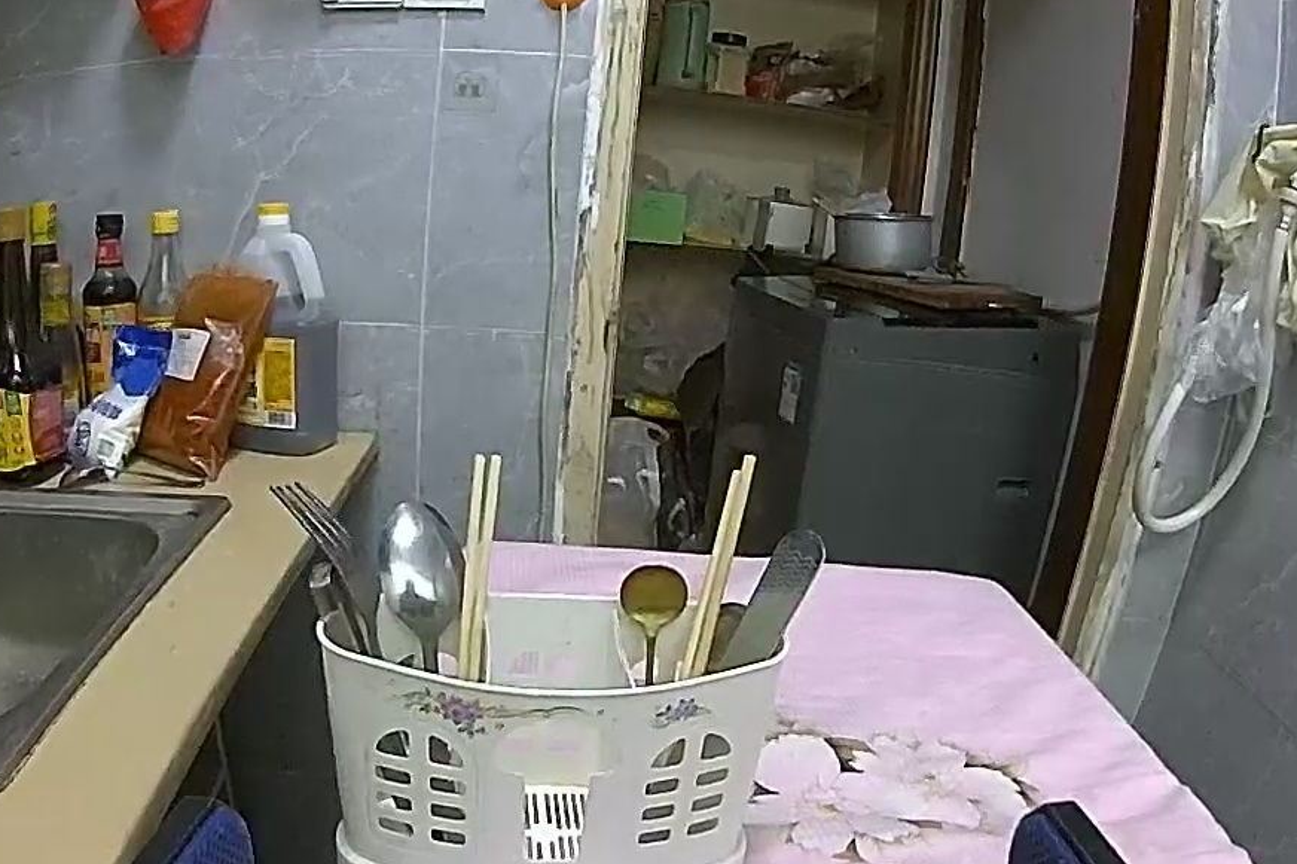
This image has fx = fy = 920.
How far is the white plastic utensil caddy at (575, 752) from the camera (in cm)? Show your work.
Actual size ~ 17.5 cm
Opposite edges: (334, 754), (760, 752)
Size in the image = sqrt((760 - 334)**2 + (754 - 752)**2) = 426 px
Distance = focal length * actual size / size in the image = 920 * 17.5 / 426 = 37.8 cm
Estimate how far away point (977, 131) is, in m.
1.843
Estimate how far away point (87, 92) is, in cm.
79.2
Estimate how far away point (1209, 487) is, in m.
1.030
